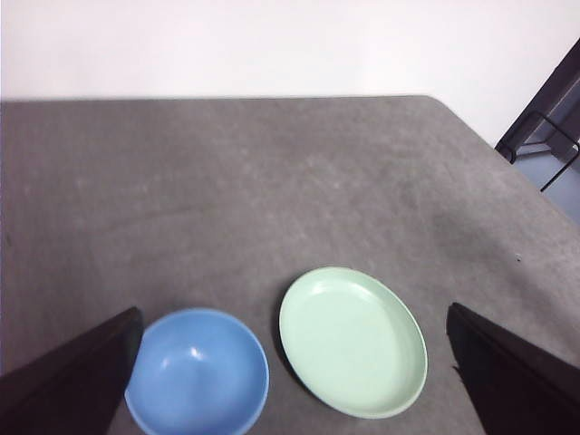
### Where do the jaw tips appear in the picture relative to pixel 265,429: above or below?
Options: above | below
above

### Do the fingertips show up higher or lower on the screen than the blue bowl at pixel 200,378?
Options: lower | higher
higher

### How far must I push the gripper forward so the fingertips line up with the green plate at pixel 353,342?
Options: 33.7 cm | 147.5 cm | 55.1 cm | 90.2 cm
33.7 cm

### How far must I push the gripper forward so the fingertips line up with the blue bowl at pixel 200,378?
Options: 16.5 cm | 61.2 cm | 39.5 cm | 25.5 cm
25.5 cm

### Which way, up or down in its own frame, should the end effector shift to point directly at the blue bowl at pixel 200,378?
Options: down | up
down

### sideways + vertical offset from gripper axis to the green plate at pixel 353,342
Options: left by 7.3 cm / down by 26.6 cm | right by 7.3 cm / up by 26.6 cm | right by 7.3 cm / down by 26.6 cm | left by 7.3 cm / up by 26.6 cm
right by 7.3 cm / down by 26.6 cm

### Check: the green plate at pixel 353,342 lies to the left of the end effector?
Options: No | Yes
No

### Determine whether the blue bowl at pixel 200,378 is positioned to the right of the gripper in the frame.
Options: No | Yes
No

